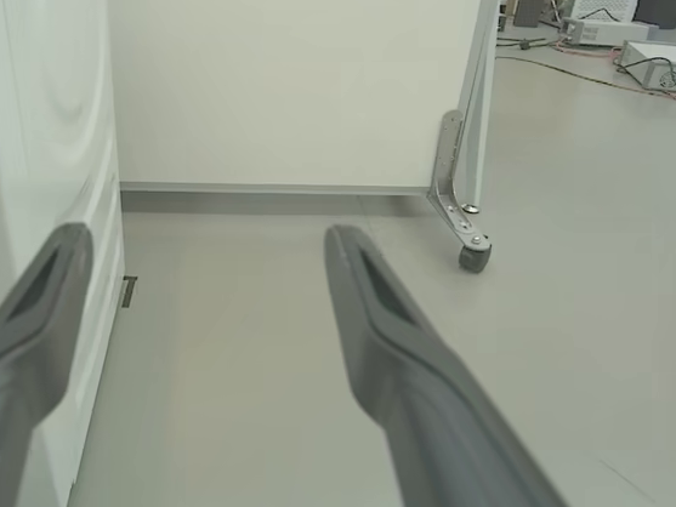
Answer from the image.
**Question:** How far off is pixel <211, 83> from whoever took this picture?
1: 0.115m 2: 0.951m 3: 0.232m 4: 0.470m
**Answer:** 2: 0.951m

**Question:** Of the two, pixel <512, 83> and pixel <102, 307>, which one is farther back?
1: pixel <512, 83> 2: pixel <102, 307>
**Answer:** 1: pixel <512, 83>

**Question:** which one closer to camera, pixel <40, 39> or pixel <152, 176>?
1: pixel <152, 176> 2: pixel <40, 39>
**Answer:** 2: pixel <40, 39>

